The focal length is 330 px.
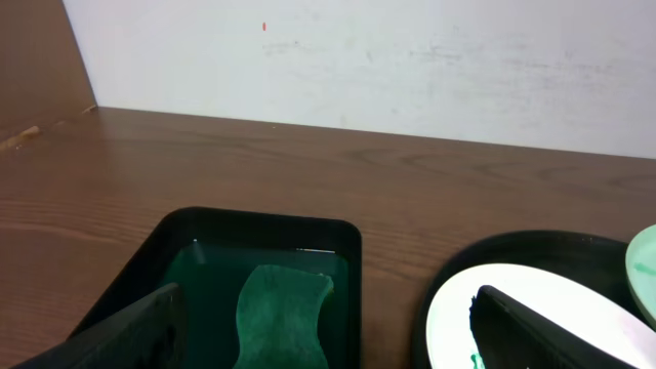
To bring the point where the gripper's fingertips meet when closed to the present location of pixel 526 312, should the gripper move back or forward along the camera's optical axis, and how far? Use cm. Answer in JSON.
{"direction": "back", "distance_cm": 2.0}

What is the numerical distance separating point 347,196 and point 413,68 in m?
0.259

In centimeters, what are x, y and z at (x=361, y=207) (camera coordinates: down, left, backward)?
(2.8, -3.8, -41.4)

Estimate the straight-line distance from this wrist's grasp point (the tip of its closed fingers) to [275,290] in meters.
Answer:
0.177

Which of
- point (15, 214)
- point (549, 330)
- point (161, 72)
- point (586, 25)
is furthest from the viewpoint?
point (161, 72)

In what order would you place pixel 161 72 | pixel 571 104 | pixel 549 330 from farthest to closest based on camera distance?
pixel 161 72, pixel 571 104, pixel 549 330

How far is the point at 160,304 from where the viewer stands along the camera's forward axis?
0.081 meters

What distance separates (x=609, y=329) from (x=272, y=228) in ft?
0.971

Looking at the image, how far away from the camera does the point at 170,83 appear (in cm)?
61.0

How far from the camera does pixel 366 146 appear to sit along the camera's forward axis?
55.9 cm

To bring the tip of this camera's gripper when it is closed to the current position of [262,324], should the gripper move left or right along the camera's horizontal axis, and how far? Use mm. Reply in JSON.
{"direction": "left", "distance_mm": 47}

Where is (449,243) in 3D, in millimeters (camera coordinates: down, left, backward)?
(64, -131, -364)

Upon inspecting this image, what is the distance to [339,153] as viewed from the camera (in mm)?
533

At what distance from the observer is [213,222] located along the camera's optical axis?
331 millimetres

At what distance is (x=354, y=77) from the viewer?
0.561 metres

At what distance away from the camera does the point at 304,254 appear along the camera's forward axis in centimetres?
33.6

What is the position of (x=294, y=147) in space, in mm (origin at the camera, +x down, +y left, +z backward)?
(-62, 58, -543)

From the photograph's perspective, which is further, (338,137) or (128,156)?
(338,137)

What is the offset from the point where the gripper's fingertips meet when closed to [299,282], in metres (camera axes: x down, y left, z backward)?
(0.045, 0.024, -0.173)

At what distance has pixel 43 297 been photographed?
281 millimetres

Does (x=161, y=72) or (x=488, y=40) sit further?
(x=161, y=72)

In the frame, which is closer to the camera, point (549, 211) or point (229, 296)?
point (229, 296)

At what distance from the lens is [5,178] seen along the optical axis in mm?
433

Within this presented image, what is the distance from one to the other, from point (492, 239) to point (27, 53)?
0.716 m

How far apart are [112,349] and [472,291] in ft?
0.931

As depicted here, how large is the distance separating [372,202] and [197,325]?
0.243 metres

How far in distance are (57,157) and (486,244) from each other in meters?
0.589
